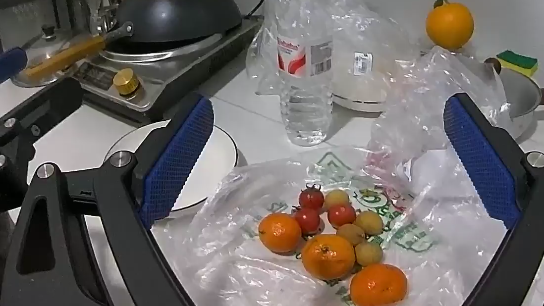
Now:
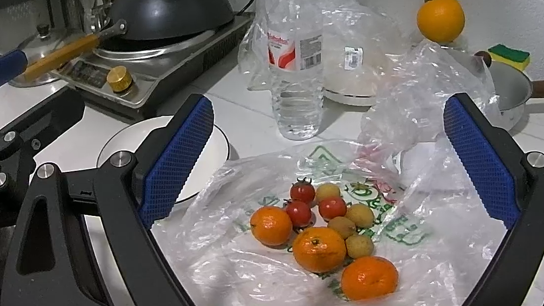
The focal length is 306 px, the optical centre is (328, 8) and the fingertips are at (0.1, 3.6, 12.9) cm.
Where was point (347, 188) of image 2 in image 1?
[356, 195]
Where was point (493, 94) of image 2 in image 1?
[504, 102]
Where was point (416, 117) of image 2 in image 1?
[427, 124]
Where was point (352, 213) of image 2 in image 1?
[361, 220]
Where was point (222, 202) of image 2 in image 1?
[230, 208]
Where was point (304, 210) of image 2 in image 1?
[313, 217]
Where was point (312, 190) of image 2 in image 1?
[321, 197]
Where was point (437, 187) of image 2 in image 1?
[446, 194]
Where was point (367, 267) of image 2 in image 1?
[376, 275]
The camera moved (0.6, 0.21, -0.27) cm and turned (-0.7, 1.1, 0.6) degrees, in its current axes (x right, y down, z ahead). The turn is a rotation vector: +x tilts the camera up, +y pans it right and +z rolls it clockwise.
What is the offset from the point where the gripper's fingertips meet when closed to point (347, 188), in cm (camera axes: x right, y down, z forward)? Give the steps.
In image 1: (356, 195)
Lens distortion: too large to triangulate
Depth by eye ≈ 29.7 cm
Right of the camera ≈ 2.1 cm
Down from the camera ≈ 20.0 cm
From the fingertips = (right, down, depth) - fingertips = (2.1, 20.0, 29.7) - (0.1, 3.6, 12.9) = (2.0, 16.4, 16.8) cm
If I closed now, would that point be between the fingertips? no
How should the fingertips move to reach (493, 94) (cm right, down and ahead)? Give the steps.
In image 1: (504, 102)
Lens distortion: too large to triangulate
Depth by eye ≈ 25.6 cm
Right of the camera ≈ 16.0 cm
Down from the camera ≈ 8.3 cm
From the fingertips = (right, down, depth) - fingertips = (16.0, 8.3, 25.6) - (0.1, 3.6, 12.9) = (15.9, 4.7, 12.7) cm
If I closed now, would that point be between the fingertips? no
